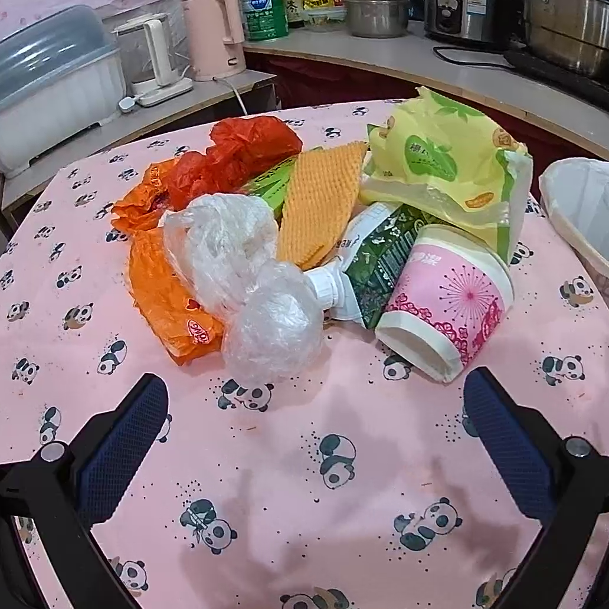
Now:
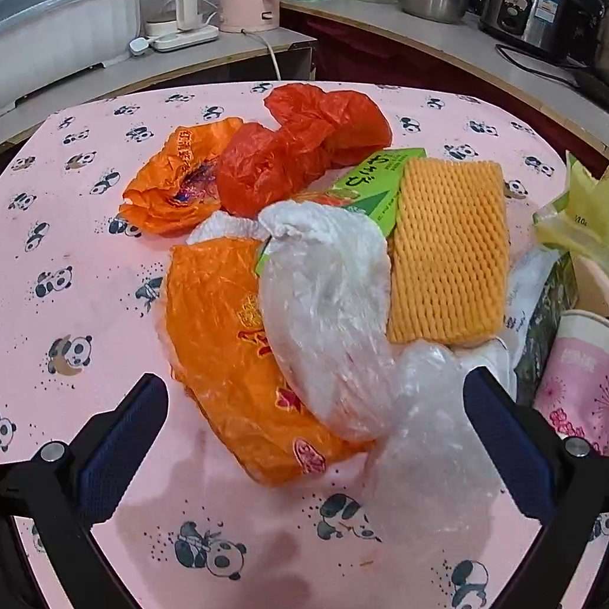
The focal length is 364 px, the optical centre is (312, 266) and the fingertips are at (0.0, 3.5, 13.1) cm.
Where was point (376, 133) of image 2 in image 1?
[285, 143]
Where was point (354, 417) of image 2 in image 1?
[229, 309]
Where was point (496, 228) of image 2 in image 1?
[348, 185]
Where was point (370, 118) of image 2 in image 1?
[277, 133]
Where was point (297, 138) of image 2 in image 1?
[211, 155]
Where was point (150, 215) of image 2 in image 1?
[130, 223]
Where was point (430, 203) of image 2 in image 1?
[307, 180]
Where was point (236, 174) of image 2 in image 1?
[178, 186]
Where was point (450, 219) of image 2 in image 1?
[319, 188]
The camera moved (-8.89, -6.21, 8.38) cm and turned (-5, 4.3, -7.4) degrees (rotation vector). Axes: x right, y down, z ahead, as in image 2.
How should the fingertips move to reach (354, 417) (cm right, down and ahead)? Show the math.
In image 1: (229, 309)
Lens distortion: small
Without the rotation = (229, 309) rotated by (5, -4.3, 7.4) degrees = (197, 265)
Parallax in x = 197 - 354 = -157 px
Pixels from centre = 197 - 312 = -115 px
Depth = (focal length * move right - pixels from centre * move ahead) / parallax = (364 * (-8.89) - (-115) * 8.38) / (-157) = (-3235.96 - (-963.7)) / (-157) = -2272.26 / (-157) = 14.5 cm
Right of the camera ~ 1.8 cm
Down from the camera ~ 6.5 cm
From the fingertips = (right, down, depth) - fingertips = (1.8, 6.5, 14.5) - (0.0, 3.5, 13.1) = (1.8, 3.0, 1.4) cm
If I closed now, would that point be between the fingertips? no
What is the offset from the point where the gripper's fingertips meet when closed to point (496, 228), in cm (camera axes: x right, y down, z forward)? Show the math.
In image 1: (348, 185)
Lens distortion: too large to triangulate
Depth ~ 19.0 cm
Right of the camera ~ 10.6 cm
Down from the camera ~ -2.2 cm
From the fingertips = (right, down, depth) - fingertips = (10.6, -2.2, 19.0) - (0.0, 3.5, 13.1) = (10.6, -5.7, 5.9) cm
If I closed now, would that point be between the fingertips? no
